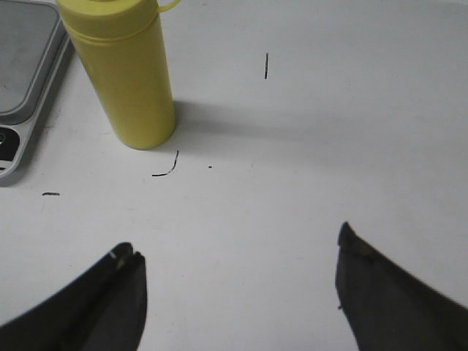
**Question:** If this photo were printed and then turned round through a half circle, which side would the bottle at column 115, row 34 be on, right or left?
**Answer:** Right.

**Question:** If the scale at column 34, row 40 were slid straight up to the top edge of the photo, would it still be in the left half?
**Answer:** Yes.

